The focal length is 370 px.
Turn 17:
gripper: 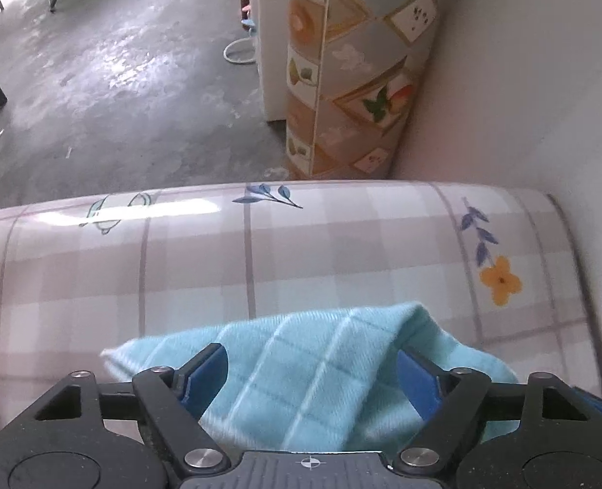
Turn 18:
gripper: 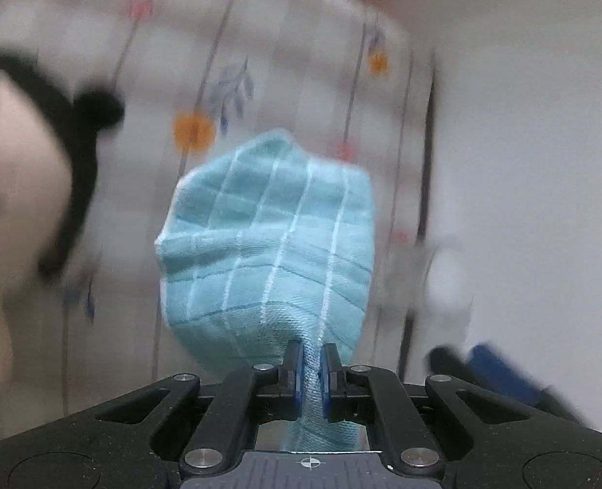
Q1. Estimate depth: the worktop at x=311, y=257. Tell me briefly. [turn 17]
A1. The worktop at x=311, y=257 is at a depth of 22.5 cm.

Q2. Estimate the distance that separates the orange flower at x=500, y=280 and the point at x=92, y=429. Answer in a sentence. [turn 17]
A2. From the orange flower at x=500, y=280 to the point at x=92, y=429 it is 24.2 cm.

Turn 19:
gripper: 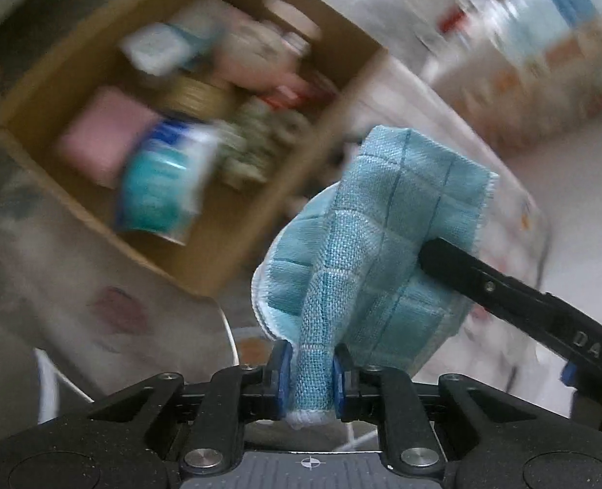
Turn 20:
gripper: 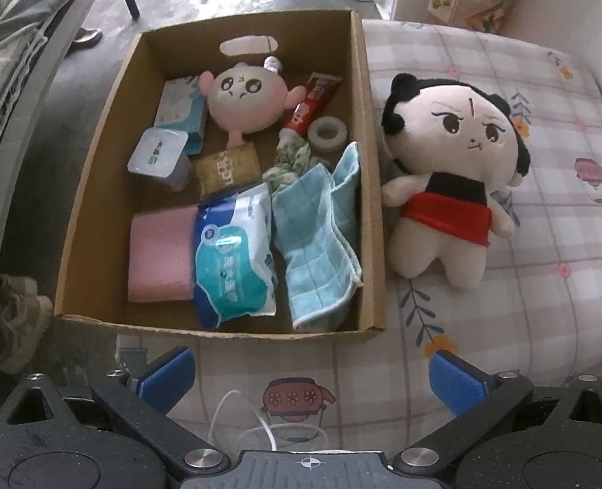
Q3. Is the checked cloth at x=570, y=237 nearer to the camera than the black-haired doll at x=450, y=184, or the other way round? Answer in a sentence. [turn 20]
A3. Between the black-haired doll at x=450, y=184 and the checked cloth at x=570, y=237, the one that comes first in depth is the black-haired doll.

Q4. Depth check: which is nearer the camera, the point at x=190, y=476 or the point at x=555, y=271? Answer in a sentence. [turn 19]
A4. When the point at x=190, y=476 and the point at x=555, y=271 are compared by distance to the camera, the closer is the point at x=190, y=476.

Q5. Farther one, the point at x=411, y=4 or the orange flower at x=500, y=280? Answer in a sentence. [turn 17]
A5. Checking the point at x=411, y=4 against the orange flower at x=500, y=280, the farther from the camera turns out to be the point at x=411, y=4.

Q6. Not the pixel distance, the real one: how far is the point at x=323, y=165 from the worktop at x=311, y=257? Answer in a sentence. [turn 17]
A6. The estimated distance from the worktop at x=311, y=257 to the point at x=323, y=165 is 40.6 cm.

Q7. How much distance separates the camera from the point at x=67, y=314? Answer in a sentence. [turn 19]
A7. Seen from the camera, the point at x=67, y=314 lies at a depth of 33.0 cm.

